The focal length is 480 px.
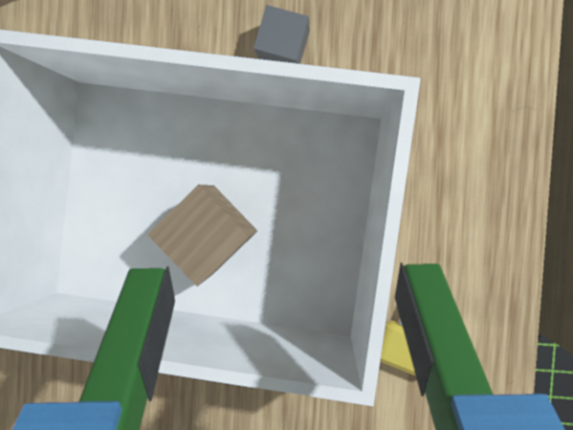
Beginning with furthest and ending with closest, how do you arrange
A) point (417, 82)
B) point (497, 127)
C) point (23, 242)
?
point (497, 127)
point (23, 242)
point (417, 82)

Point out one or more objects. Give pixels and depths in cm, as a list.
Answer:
- bin (140, 151): 28.9 cm
- block (282, 35): 25.9 cm

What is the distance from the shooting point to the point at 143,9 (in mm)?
288

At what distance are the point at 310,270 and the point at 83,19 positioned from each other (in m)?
0.20

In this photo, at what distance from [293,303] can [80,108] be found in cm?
17.3

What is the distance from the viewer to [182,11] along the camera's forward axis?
286 millimetres

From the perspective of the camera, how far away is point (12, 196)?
0.794 feet

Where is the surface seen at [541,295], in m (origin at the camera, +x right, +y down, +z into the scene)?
(0.505, 0.159, 0.949)

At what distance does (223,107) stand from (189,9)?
0.205 feet

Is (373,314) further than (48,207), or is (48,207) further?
(48,207)

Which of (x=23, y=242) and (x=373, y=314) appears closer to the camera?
(x=373, y=314)

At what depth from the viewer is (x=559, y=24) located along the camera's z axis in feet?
0.89

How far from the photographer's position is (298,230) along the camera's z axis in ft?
0.93

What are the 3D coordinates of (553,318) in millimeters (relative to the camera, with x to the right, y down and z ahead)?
(499, 193, 899)

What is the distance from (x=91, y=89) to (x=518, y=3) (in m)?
0.25

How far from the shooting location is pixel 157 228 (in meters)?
0.25

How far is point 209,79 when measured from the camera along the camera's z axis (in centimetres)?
23.1

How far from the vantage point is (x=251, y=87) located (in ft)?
0.78
